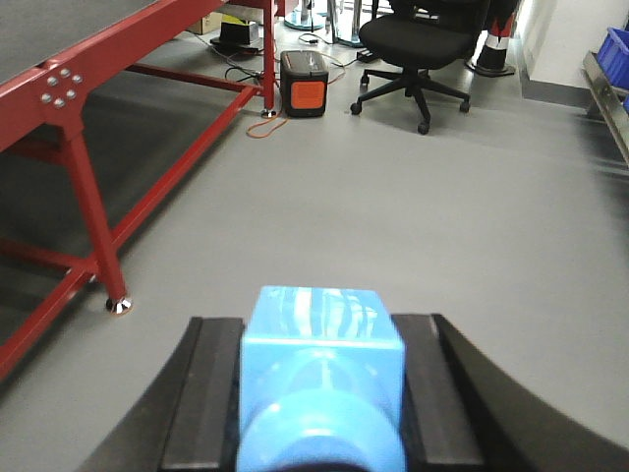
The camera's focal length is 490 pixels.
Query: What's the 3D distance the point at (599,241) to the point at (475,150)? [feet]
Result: 2.3ft
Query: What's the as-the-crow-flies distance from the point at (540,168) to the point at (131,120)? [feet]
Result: ~6.3ft
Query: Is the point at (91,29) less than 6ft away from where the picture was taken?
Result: Yes.
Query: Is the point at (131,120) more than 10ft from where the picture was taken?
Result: No.
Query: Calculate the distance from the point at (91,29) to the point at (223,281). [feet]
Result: Roughly 2.7ft in a straight line.
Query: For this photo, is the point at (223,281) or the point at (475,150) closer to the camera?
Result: I'd say the point at (223,281).
